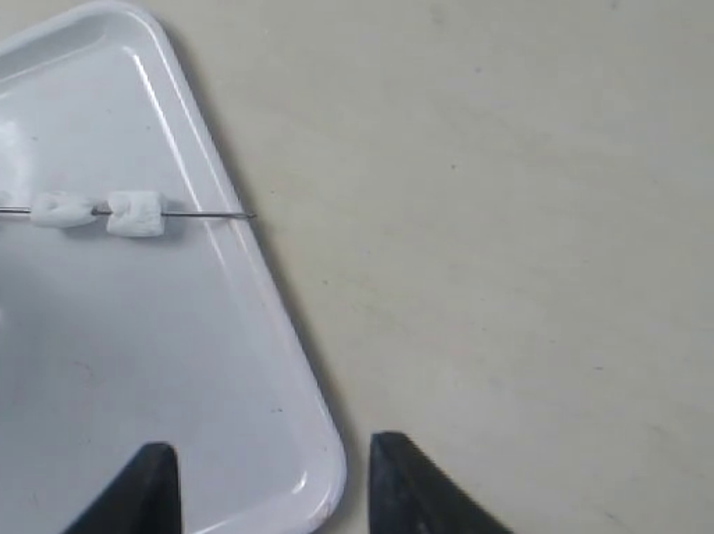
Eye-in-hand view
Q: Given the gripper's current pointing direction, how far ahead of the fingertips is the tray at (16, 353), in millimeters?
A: 198mm
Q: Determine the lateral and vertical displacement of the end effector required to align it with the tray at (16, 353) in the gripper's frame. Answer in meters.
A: 0.118m left; 0.062m down
